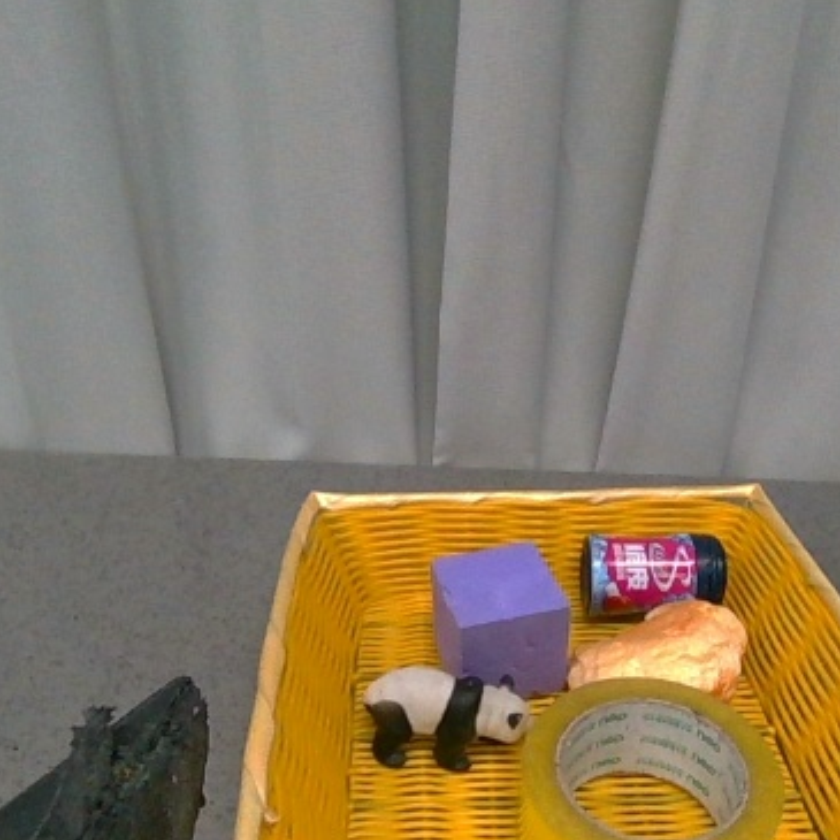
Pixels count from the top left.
camera to the yellow basket at pixel [281, 785] distance pls
Give it in centimetres. Roughly is fine. 37 centimeters
From the wrist camera's point of view, how high or low is the yellow basket at pixel [281, 785] relative to the gripper's aim in centimetres? Roughly is fine. Down by 20 centimeters
side-to-side offset of the yellow basket at pixel [281, 785] from fingertips
Give it in centimetres. Roughly is fine. Left by 10 centimeters
